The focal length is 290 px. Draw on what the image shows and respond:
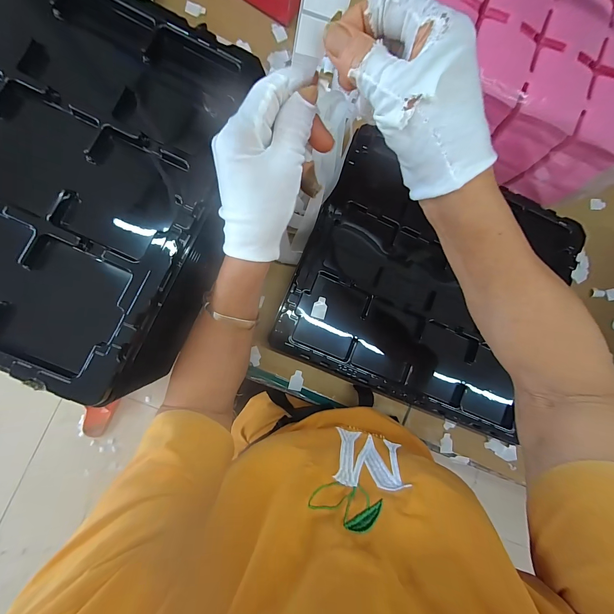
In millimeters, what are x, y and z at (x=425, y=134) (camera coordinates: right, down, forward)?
(66, -96, 163)

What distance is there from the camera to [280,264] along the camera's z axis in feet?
1.315

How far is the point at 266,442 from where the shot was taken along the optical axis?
27.6 cm

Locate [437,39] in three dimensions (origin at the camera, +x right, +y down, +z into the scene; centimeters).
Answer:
(6.9, -14.1, 15.4)

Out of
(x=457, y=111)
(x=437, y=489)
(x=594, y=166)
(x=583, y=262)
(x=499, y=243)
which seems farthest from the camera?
(x=583, y=262)

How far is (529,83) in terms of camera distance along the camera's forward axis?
0.337 m

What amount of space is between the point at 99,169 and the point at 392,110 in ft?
1.345

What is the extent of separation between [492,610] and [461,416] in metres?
0.243

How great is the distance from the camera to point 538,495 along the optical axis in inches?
8.29

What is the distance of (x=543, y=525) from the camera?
19.5cm

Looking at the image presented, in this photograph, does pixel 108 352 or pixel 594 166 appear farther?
pixel 594 166

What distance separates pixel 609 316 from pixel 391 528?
0.498 meters

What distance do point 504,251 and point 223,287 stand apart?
213mm

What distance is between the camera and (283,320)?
1.251 feet

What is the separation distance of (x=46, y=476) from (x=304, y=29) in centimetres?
140.5

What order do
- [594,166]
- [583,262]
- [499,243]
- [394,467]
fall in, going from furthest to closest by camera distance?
1. [583,262]
2. [594,166]
3. [394,467]
4. [499,243]

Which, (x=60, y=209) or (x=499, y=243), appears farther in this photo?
(x=60, y=209)

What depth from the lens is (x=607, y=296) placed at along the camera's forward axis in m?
0.449

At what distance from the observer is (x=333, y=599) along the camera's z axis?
15.8 centimetres

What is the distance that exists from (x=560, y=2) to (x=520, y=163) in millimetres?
170

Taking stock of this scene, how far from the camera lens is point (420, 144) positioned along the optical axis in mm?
166

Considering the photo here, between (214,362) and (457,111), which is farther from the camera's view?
(214,362)

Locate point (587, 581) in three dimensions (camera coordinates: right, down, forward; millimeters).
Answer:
(152, 149, 158)
